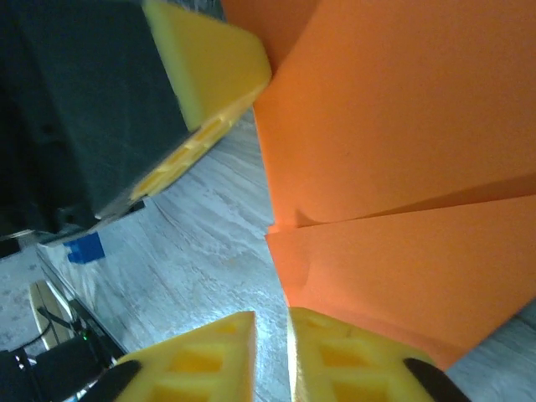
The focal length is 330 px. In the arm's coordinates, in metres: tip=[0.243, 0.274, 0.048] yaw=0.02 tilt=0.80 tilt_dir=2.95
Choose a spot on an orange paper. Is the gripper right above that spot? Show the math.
Orange paper: at (430, 280)
Where the gripper would land: (338, 281)
Offset right in the image: about 0.030 m
Offset up in the image: about 0.012 m
Image right, in the arm's axes = (cos(yaw), sin(yaw)) = (cos(0.02), sin(0.02)) = (1.000, 0.020)
Image up, in the arm's axes = (-sin(yaw), cos(yaw)) = (-0.020, 1.000)
Move = offset right * image right + offset up * image up = 0.030 * (1.000, 0.020) + 0.012 * (-0.020, 1.000) = (0.030, 0.013) m
New position = tip + move = (0.243, 0.274) + (0.030, 0.013) = (0.273, 0.287) m
Distance to move = sqrt(0.030^2 + 0.013^2) = 0.033 m
Lined up (within 0.02 m)? 0.033 >= 0.02, so no
